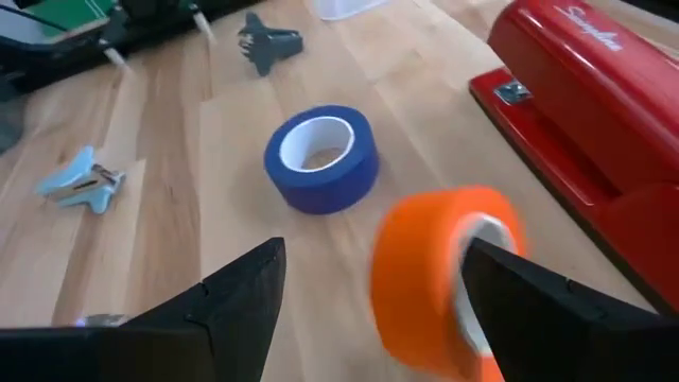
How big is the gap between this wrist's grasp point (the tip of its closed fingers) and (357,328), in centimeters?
5.4

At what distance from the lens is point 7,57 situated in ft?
1.274

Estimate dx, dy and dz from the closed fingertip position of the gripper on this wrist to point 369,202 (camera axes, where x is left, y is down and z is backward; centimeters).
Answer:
(-0.3, -1.3, -7.7)

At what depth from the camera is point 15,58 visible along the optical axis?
39.2 cm

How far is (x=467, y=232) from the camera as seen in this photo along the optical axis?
0.345 feet

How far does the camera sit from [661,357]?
4.6 centimetres

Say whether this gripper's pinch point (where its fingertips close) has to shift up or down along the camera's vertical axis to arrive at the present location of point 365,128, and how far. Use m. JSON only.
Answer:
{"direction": "up", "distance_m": 0.053}

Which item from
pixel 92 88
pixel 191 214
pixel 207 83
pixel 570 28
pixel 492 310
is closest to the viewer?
pixel 492 310

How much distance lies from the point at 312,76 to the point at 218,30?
0.187 metres

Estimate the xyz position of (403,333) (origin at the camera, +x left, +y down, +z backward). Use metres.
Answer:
(-0.018, 0.042, -0.103)

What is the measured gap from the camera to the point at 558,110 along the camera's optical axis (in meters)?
0.148

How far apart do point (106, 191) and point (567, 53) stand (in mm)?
279

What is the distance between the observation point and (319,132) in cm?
20.5

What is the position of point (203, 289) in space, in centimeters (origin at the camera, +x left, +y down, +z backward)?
(2.9, 2.0, -7.0)

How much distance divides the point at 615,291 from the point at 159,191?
10.10 inches

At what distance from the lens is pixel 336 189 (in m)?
0.176

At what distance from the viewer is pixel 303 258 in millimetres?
174

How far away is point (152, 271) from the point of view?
19.2 centimetres

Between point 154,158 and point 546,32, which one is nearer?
point 546,32

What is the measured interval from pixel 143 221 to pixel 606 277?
24.9cm

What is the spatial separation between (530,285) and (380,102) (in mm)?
185

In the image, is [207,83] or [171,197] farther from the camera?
[207,83]

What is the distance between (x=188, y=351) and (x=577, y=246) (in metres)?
0.154

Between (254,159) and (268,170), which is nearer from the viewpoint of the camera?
(268,170)

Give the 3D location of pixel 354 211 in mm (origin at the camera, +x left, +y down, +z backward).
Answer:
(-5, 10, -185)

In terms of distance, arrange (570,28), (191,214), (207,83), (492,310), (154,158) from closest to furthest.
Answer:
(492,310)
(570,28)
(191,214)
(154,158)
(207,83)

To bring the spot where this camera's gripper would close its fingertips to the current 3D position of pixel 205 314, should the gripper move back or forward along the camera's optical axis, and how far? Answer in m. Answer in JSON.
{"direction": "back", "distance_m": 0.049}
